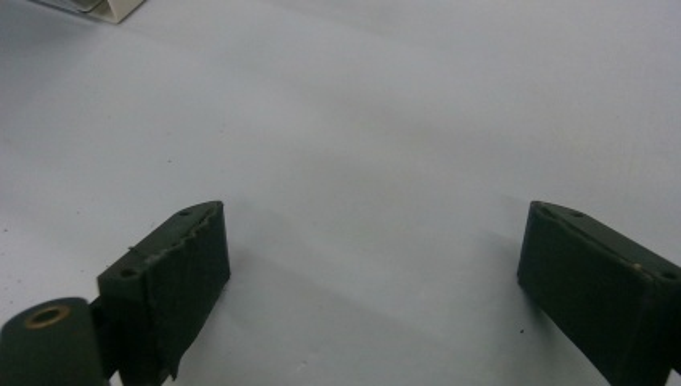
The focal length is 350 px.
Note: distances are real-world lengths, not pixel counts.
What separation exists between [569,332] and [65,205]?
143mm

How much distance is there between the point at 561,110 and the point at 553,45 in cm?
3.7

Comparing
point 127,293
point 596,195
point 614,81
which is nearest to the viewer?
point 127,293

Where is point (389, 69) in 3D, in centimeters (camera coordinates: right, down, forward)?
(2.0, -4.9, 14.0)

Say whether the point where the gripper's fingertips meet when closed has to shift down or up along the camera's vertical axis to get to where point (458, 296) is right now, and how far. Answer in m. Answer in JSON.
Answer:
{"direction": "down", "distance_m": 0.023}

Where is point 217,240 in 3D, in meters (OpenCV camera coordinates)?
(-0.028, 0.011, 0.080)

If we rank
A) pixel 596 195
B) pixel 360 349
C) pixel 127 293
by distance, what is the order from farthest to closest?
1. pixel 596 195
2. pixel 360 349
3. pixel 127 293

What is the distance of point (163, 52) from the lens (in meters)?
0.14

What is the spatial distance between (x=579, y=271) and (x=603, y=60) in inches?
4.78

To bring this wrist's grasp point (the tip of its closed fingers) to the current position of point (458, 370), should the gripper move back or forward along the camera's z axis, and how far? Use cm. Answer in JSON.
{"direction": "back", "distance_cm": 2.3}

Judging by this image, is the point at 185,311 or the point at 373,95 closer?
the point at 185,311

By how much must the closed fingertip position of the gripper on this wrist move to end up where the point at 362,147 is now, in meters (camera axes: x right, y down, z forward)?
(-0.001, -0.022, 0.010)

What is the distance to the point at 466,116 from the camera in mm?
129

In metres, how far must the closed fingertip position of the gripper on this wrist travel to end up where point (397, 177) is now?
0.02

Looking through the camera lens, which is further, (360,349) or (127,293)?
(360,349)

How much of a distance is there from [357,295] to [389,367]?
0.065 ft

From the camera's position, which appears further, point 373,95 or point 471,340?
point 373,95

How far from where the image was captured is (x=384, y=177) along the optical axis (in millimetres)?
116

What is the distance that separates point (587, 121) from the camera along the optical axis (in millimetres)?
128

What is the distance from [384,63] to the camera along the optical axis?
142 mm

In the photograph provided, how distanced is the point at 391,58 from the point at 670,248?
11.3 cm

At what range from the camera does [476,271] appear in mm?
102

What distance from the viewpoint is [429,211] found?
0.362 ft

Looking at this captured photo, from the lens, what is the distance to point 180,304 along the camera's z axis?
66 mm

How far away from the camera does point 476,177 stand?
0.382ft

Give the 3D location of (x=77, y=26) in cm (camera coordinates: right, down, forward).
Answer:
(-11.4, -7.3, 15.1)

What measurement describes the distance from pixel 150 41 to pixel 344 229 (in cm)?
11.9
